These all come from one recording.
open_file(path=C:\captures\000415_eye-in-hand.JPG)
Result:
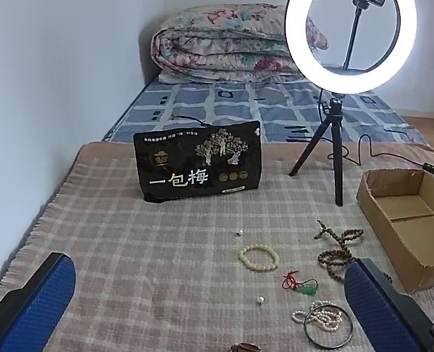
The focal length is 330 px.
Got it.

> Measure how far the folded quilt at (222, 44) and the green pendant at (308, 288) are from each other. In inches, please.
43.3 inches
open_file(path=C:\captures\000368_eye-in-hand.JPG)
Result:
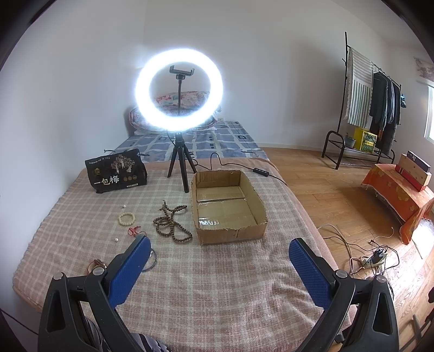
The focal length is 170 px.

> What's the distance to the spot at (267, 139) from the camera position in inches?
74.7 inches
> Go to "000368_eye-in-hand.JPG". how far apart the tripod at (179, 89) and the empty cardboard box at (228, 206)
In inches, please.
15.1 inches
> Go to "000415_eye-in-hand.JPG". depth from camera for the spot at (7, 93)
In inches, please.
18.5 inches
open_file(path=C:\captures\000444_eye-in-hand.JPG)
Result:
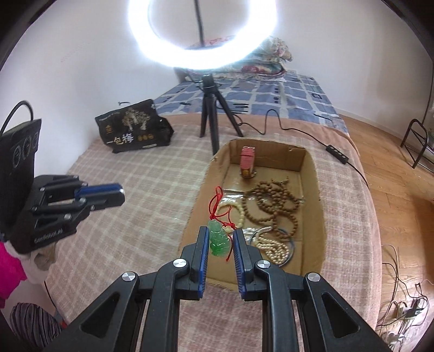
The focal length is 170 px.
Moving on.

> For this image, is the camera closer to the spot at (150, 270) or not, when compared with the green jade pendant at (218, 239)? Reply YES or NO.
NO
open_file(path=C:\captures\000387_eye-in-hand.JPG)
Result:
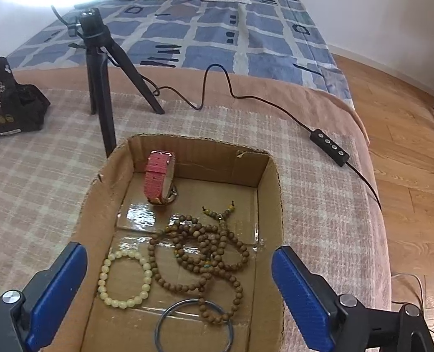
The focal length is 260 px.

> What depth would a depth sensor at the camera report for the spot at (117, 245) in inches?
9.8 inches
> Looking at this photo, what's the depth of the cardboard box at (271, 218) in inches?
9.7 inches
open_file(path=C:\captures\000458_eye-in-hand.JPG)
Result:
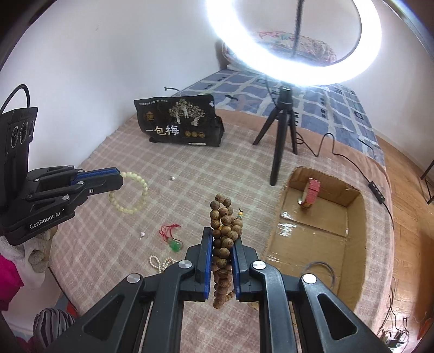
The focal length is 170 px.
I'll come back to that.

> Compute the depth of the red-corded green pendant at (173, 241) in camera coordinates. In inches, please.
11.2 inches
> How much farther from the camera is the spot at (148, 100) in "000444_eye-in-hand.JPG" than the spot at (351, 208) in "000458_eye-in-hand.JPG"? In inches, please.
3.1 inches
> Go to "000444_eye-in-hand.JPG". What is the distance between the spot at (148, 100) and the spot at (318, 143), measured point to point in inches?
18.2 inches
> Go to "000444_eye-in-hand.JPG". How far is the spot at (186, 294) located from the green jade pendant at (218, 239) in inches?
2.5 inches
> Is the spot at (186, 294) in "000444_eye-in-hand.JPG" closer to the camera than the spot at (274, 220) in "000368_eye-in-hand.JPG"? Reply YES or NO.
YES
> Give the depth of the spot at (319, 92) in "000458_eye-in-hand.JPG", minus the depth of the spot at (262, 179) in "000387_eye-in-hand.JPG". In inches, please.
16.5 inches
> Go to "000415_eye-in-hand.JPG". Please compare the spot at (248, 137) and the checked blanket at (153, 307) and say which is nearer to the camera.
the checked blanket at (153, 307)
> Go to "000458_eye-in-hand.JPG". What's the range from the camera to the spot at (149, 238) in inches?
11.6 inches
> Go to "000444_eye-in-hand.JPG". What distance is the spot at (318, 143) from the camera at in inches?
15.2 inches
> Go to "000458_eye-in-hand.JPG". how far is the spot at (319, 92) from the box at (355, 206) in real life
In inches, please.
31.3 inches
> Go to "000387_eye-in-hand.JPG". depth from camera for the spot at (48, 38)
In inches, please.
24.4 inches
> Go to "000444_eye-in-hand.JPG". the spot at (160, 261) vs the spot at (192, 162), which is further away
the spot at (192, 162)
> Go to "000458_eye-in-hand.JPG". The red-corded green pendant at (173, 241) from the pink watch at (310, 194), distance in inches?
10.2 inches
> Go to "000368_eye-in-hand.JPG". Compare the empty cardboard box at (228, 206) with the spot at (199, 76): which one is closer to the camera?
the empty cardboard box at (228, 206)
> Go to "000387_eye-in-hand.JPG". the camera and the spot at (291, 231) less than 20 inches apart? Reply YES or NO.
YES
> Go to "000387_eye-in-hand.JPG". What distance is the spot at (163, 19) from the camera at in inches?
26.9 inches
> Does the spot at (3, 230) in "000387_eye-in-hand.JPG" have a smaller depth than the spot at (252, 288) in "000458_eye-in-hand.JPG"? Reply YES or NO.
NO
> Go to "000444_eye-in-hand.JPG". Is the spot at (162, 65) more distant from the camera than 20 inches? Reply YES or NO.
YES
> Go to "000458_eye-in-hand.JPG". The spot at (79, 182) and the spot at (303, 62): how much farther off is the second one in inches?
2.2 inches
